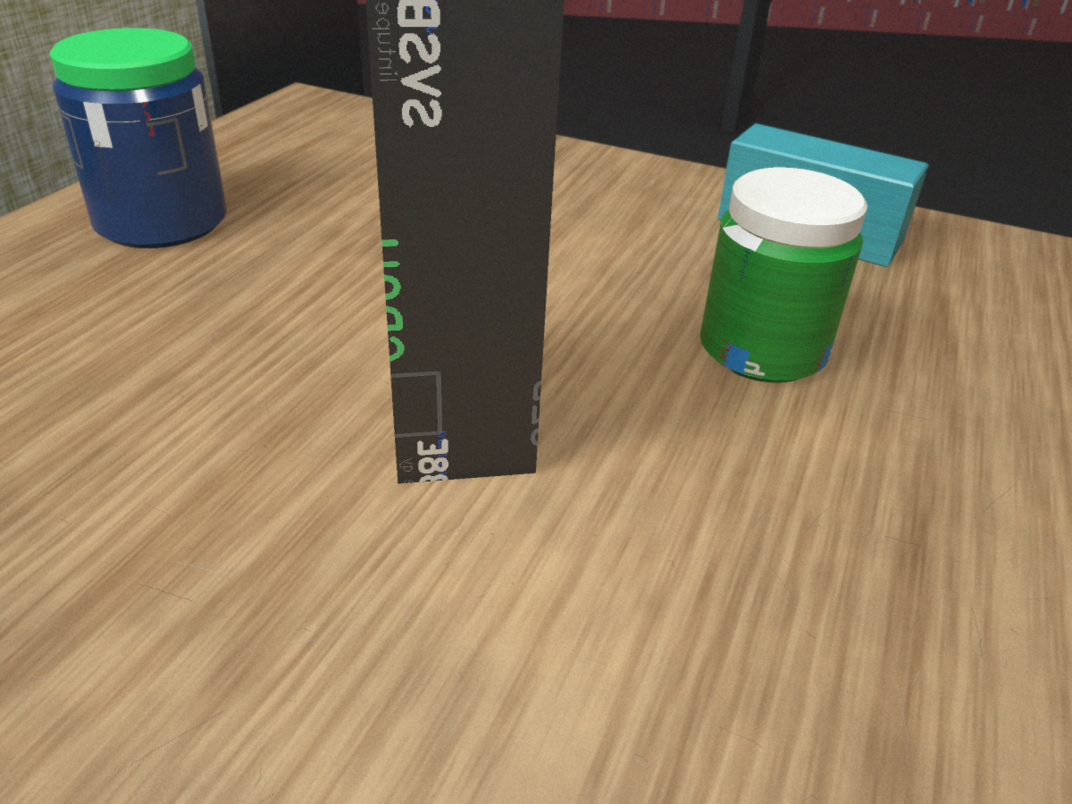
Q: Guess how far the jar @ (139,136) is from the lens. Report lengths in millimeters. No need to be exact.
A: 507 millimetres
Q: The surface at (760,339) — depth? Report lengths in millimeters. No need to be exact.
A: 448 millimetres
Q: Is distance camera to the surface at (729,163) smaller than 1300 millimetres? Reply YES or NO.
A: YES
Q: Out of the surface at (783,369) and the surface at (713,204), which is closer in?
A: the surface at (783,369)
